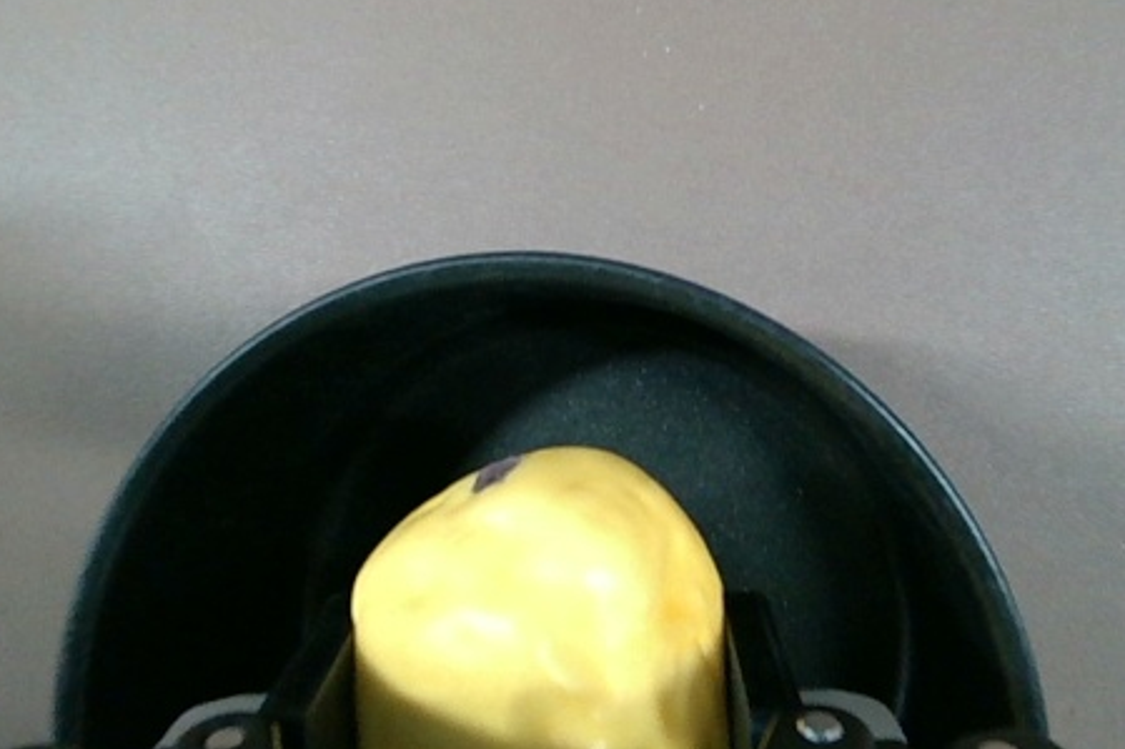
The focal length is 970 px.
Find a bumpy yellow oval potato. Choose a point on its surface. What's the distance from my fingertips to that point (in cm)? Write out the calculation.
Where the fingertips would meet: pixel (548, 637), depth ≈ 16.4 cm
Bumpy yellow oval potato: pixel (542, 725), depth ≈ 12.4 cm
Forward = object depth - fingertip depth = 12.4 - 16.4 = -4.0 cm
Right of the fingertips ≈ 0.2 cm
Down from the fingertips ≈ -0.3 cm
Distance = sqrt(forward^2 + right^2 + down^2) = sqrt((-4.0)^2 + 0.2^2 + (-0.3)^2) = 4.0 cm
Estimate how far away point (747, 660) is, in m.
0.133
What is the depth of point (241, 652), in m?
0.226
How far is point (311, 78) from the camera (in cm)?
26.5
